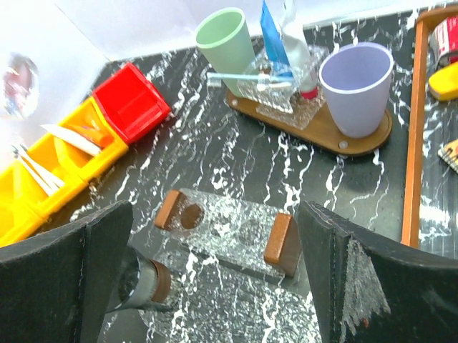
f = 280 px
Sweeping your eyes across this photo in one direction, from which side, right or left, should you start so that the green cup at (232, 44) is seen before the lilac cup at (355, 74)?
left
With the least rotation, the arm should get the lilac cup at (355, 74) off the edge of the image. Should the camera yaw right or left?
left
Suppose someone pokes the wooden tray at (322, 132) so it slides left in the picture; does it go away from the centre or toward the centre of the frame?
toward the centre
